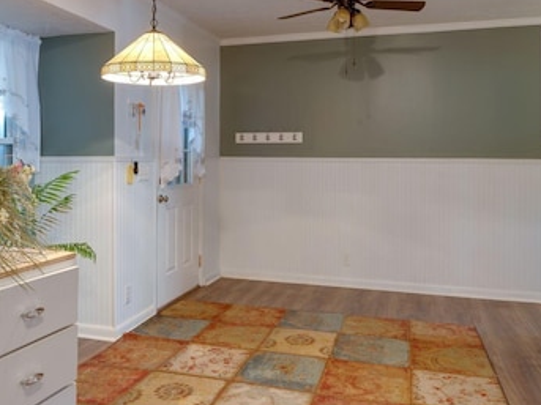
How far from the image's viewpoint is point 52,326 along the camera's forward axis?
1.99 meters

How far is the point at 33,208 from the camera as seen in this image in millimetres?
1964

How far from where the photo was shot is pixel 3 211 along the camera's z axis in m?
1.78

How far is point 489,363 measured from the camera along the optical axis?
3483 millimetres

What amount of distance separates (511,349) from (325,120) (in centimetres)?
260

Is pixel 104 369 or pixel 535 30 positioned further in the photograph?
pixel 535 30

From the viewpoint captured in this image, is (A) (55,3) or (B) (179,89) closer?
(A) (55,3)

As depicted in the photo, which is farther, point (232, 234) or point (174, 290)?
point (232, 234)

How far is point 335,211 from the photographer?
5.36m

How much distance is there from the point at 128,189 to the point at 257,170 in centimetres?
196

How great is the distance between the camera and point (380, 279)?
208 inches

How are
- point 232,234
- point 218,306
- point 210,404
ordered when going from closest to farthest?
point 210,404
point 218,306
point 232,234

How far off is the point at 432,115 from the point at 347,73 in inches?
35.0

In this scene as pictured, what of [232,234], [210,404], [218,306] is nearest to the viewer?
[210,404]

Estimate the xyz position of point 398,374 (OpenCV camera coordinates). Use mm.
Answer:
(733, 996, 3251)

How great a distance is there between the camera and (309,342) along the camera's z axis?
3.73 metres

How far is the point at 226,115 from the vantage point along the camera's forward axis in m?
5.61

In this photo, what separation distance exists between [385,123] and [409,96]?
0.32 m

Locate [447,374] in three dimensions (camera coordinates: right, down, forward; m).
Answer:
(1.02, 1.00, 3.28)

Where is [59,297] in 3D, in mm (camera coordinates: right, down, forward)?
(-811, 361, 2008)

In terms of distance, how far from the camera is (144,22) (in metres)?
3.92

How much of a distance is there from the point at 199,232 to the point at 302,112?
5.16 ft

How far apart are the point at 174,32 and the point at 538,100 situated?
3.22 m
